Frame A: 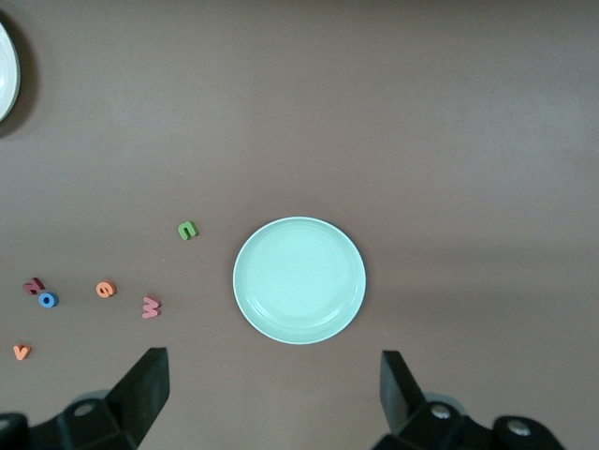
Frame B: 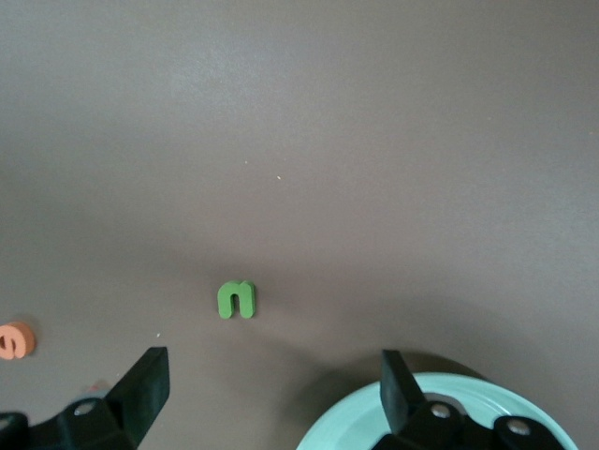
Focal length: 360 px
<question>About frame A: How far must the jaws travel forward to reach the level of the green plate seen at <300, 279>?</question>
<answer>392mm</answer>
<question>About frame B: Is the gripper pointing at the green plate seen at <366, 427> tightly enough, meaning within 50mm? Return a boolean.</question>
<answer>false</answer>
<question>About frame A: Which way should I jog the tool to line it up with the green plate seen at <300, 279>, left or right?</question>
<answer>right</answer>
